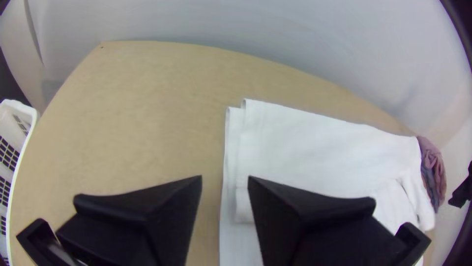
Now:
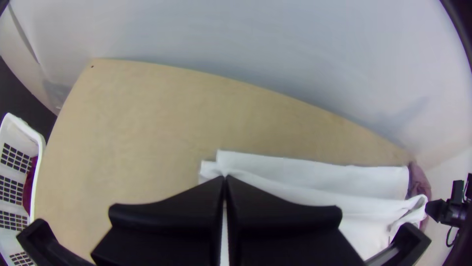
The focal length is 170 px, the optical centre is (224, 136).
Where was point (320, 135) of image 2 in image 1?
[333, 101]
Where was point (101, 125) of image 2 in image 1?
[108, 90]
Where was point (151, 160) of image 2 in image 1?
[166, 116]
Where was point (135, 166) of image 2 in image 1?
[147, 123]
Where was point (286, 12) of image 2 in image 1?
out of view
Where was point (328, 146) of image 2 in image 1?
[342, 111]
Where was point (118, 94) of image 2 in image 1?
[130, 64]
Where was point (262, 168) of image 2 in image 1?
[289, 120]
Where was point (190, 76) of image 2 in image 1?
[203, 50]
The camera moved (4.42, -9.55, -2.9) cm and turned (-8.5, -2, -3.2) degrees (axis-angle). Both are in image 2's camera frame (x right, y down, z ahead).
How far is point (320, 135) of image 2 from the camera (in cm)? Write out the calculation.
In image 1: (333, 101)
Lens distortion: too large to triangulate
Depth by eye ≈ 29.3 cm
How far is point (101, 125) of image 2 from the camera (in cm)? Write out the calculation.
In image 1: (108, 90)
Lens distortion: too large to triangulate
Depth by eye ≈ 23.8 cm
